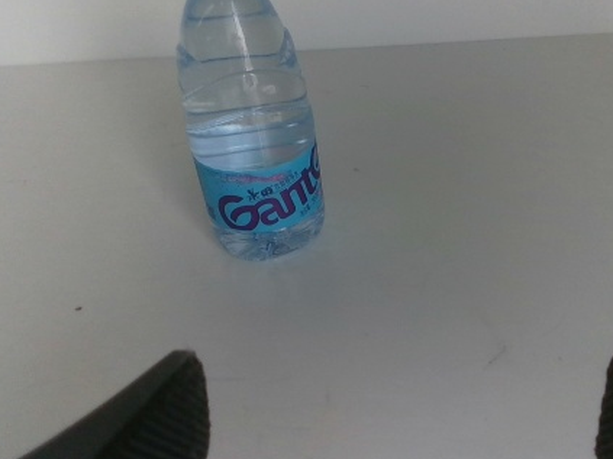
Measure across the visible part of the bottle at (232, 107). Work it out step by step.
Physical size ≈ 6.0 cm
Edges: (185, 115), (306, 97)
Size in pixels = sqrt((306 - 185)^2 + (115 - 97)^2) = 122 px
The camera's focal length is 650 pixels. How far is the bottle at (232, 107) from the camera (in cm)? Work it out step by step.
Depth = focal length * physical size / size in pixels = 650 * 6.0 / 122 = 32.0 cm
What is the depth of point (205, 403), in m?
0.118
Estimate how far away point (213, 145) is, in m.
0.319
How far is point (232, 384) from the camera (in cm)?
29.3
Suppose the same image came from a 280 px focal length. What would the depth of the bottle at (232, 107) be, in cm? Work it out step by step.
Depth = focal length * physical size / size in pixels = 280 * 6.0 / 122 = 13.8 cm
